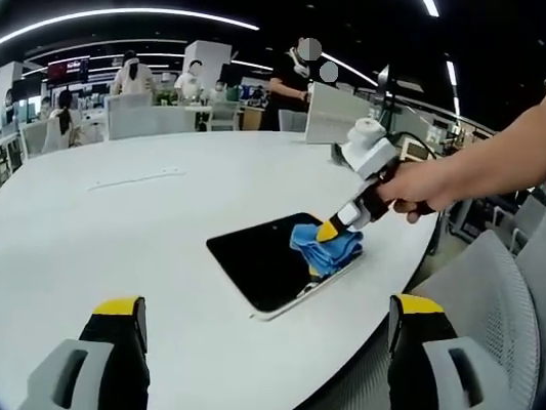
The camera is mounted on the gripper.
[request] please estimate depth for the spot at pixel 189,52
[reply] ~384.5 cm
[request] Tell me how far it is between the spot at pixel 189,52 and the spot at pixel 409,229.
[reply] ~541.2 cm
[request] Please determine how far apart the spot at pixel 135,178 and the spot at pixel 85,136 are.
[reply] ~195.1 cm
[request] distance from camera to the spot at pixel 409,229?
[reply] ~49.3 cm
